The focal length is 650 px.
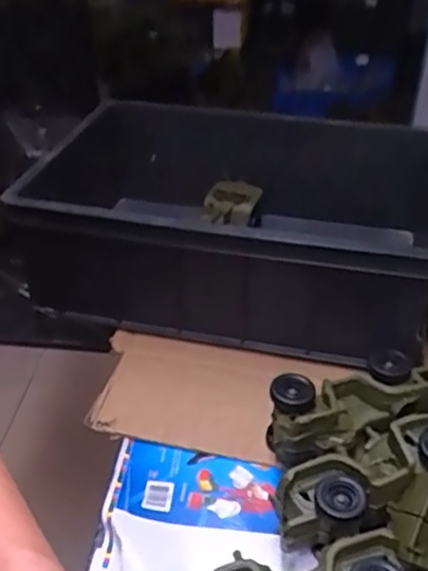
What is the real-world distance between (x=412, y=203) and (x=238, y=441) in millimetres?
469

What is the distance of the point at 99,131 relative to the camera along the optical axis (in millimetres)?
1014

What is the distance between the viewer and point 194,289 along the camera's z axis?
0.768 m

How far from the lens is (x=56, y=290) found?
2.683 ft

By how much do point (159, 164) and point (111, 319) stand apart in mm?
318

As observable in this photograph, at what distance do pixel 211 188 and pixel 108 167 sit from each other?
168mm

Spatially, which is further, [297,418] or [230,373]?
[230,373]

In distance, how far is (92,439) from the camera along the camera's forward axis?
173.8cm

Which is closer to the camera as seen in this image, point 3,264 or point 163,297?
point 163,297

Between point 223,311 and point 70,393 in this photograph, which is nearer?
point 223,311

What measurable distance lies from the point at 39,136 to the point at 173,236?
1393 mm

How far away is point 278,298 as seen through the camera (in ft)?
2.450

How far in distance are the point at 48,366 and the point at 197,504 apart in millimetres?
1225

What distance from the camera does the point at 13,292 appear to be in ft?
5.652

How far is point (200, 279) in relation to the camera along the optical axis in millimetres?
756

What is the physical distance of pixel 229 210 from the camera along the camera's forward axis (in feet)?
3.165

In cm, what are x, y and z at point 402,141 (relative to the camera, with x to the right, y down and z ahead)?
(26.3, -20.1, 92.9)

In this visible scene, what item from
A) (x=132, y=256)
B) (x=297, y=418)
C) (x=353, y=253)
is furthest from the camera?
(x=132, y=256)

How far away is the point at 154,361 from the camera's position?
780mm

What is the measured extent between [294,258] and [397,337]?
15.3 centimetres

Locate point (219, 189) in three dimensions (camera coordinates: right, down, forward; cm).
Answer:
(0.8, -14.4, 99.8)

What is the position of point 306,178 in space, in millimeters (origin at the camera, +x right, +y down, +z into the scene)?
(143, -165, 1021)

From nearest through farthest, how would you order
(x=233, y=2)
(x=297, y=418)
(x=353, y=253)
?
(x=297, y=418) → (x=353, y=253) → (x=233, y=2)
